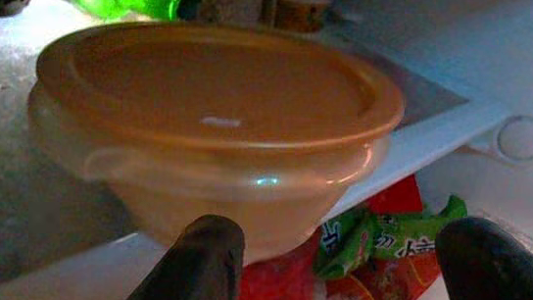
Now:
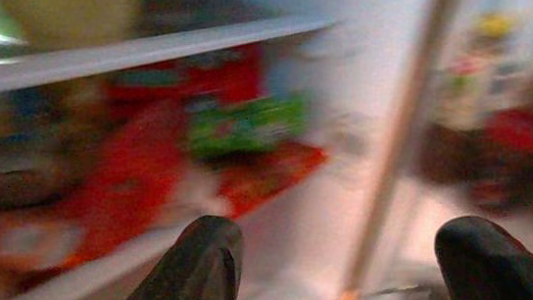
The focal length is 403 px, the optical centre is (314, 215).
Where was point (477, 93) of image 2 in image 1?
out of view
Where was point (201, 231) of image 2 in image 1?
on the gripper
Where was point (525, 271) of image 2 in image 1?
on the gripper
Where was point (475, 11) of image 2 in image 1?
out of view
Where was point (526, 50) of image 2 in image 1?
out of view
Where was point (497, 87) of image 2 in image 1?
out of view
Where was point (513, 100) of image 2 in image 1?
out of view
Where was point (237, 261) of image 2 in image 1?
on the gripper
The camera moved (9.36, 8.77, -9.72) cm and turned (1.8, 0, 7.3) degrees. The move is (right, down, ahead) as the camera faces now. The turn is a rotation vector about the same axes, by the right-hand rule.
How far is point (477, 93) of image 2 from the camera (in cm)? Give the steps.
Same point in image 1: out of view, so can't triangulate
Depth ≈ 44.4 cm
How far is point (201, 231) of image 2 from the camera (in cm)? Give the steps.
Same point in image 1: it moves with the camera, so can't triangulate
Depth ≈ 8.7 cm
